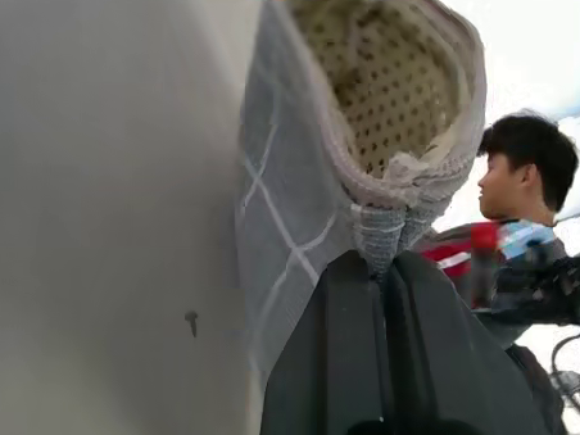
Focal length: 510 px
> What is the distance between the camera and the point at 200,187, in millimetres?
197 millimetres
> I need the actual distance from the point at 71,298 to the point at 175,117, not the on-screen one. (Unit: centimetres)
10.2 centimetres
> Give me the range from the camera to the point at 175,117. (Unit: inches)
7.9 inches
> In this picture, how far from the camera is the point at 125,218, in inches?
5.8 inches
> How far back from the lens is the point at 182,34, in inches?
9.6 inches
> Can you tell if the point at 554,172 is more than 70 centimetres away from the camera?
Yes
